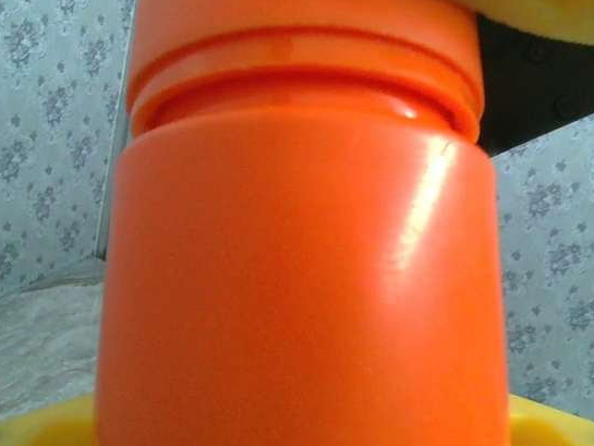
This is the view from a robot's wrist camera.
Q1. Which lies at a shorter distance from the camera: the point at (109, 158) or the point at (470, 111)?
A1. The point at (470, 111).

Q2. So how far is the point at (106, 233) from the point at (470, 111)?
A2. 72.9 cm.

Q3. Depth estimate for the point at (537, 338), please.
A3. 60.9 cm.

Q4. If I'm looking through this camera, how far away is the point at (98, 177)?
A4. 65.0 cm.

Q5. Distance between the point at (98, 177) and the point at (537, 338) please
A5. 69.2 cm.

